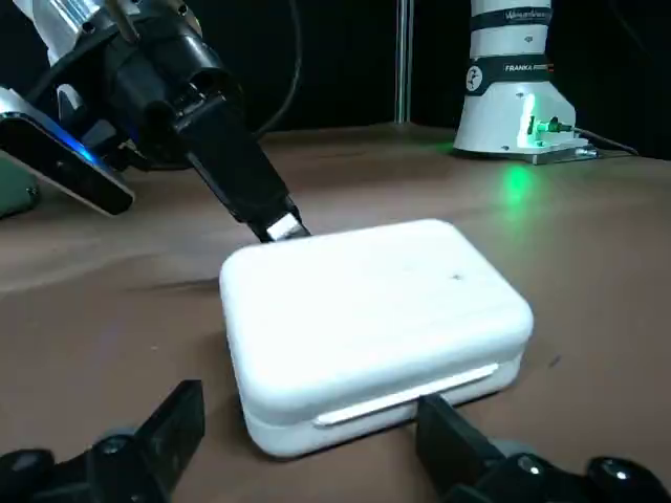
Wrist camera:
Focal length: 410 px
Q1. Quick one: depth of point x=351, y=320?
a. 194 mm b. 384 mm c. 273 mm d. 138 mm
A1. d. 138 mm

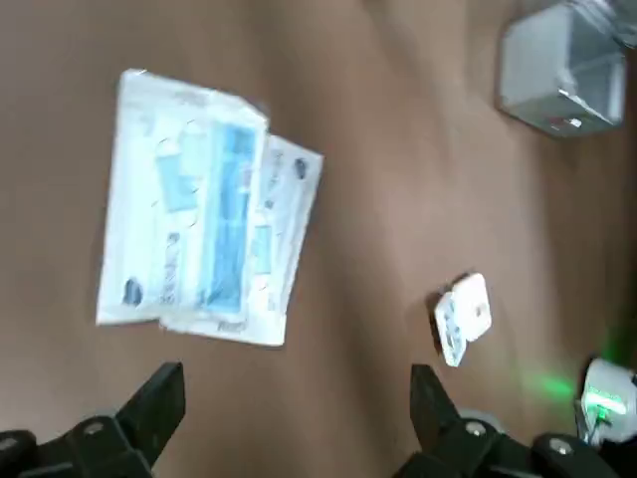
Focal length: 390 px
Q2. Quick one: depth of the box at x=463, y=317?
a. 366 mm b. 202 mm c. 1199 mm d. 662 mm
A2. d. 662 mm

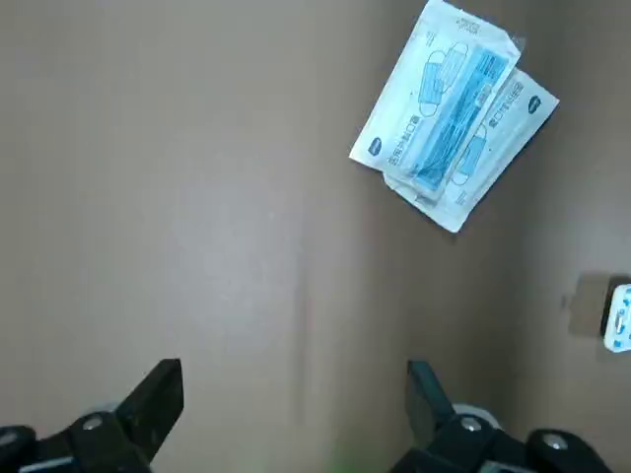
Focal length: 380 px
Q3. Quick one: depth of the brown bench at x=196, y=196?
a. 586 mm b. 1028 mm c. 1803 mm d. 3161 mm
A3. a. 586 mm

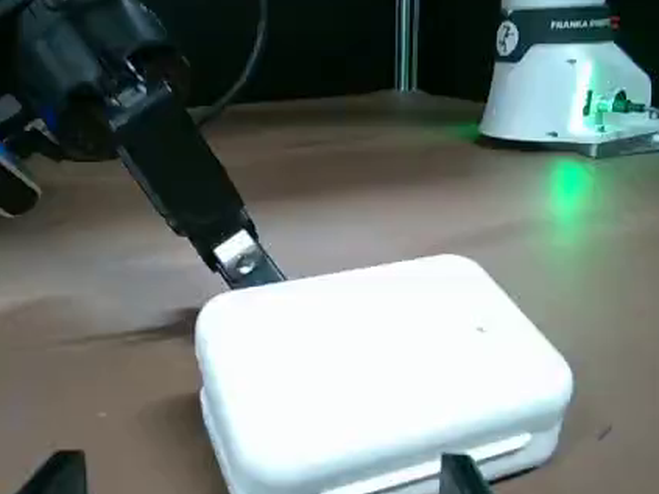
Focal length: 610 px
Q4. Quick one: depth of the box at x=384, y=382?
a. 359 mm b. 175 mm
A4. b. 175 mm

